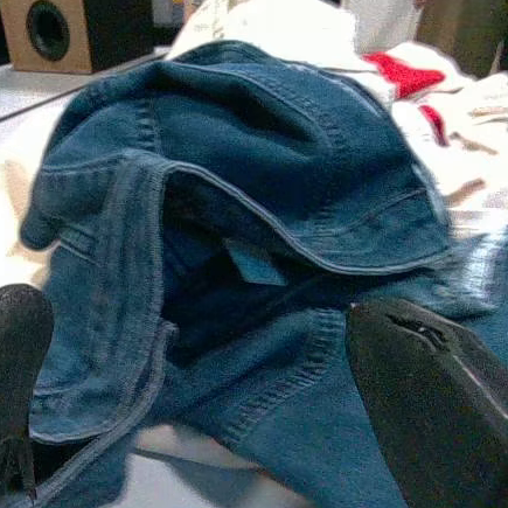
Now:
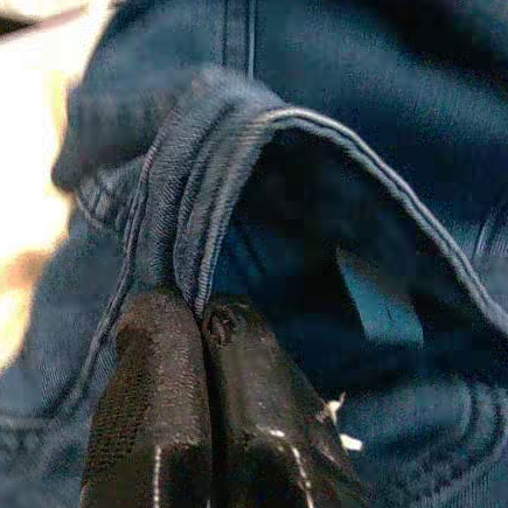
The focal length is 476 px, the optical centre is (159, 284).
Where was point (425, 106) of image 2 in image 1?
[246, 145]
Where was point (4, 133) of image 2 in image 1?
out of view
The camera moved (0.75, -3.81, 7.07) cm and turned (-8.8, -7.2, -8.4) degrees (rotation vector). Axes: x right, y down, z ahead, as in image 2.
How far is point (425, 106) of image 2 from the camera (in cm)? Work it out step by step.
Match in image 1: (246, 145)
Lens distortion: small
Corrected for the turn = (246, 145) rotated by (8.8, 7.2, 8.4) degrees = (344, 75)
Disparity in x = 344 - 425 = -81 px
Pixels from centre = 344 - 159 = 185 px
Depth = (focal length · move right - pixels from centre · move ahead) / disparity = (476 · 0.75 - 185 · 7.07) / (-81) = (357 - 1307.95) / (-81) = -950.95 / (-81) = 11.7 cm
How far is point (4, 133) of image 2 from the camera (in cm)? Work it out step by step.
Match in image 1: out of view, so can't triangulate
Depth by eye ≈ 33.6 cm
